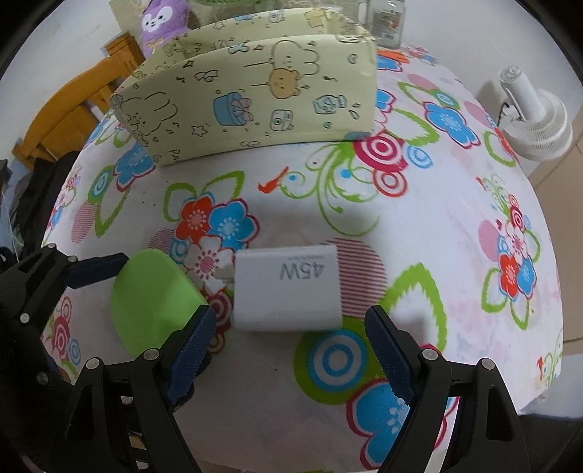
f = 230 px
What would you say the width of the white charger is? About 55 millimetres
